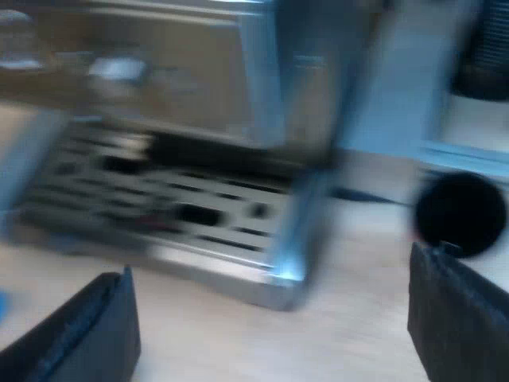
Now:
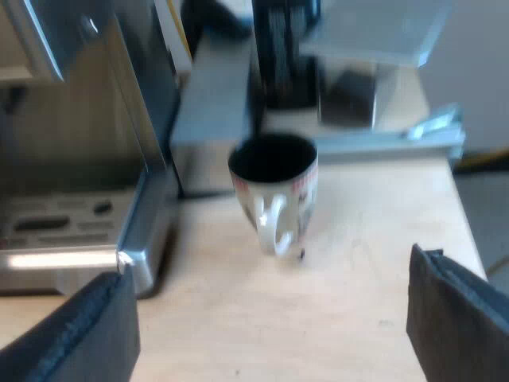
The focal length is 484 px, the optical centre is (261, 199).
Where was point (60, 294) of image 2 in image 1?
[208, 281]
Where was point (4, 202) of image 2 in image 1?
[164, 176]
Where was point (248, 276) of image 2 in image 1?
[395, 316]
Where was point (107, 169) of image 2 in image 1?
[267, 161]
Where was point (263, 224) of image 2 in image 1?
hidden
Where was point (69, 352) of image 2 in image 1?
on the gripper
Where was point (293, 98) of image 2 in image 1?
[481, 88]
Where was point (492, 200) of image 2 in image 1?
out of view
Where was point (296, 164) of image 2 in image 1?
[483, 219]
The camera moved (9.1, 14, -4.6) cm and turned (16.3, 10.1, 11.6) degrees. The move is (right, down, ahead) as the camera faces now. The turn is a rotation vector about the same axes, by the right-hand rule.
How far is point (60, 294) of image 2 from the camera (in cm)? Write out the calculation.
In image 1: (208, 281)
Lens distortion: small
Corrected for the turn = (208, 281) rotated by (-16.3, -10.1, -11.6) degrees = (145, 460)
Parallax in y = 460 - 294 = 166 px
Pixels from centre = 460 - 199 = 261 px
Depth = (focal length · move down - pixels from centre · move ahead) / parallax = (484 · 14 - 261 · (-4.6)) / 166 = (6776 - (-1200.6)) / 166 = 7976.6 / 166 = 48.1 cm
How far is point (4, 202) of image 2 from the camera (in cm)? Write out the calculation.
In image 1: (164, 176)
Lens distortion: small
Corrected for the turn = (164, 176) rotated by (-16.3, -10.1, -11.6) degrees = (78, 349)
Parallax in y = 349 - 202 = 147 px
Pixels from centre = 349 - 199 = 150 px
Depth = (focal length · move down - pixels from centre · move ahead) / parallax = (484 · 14 - 150 · (-4.6)) / 147 = (6776 - (-690)) / 147 = 7466 / 147 = 50.8 cm
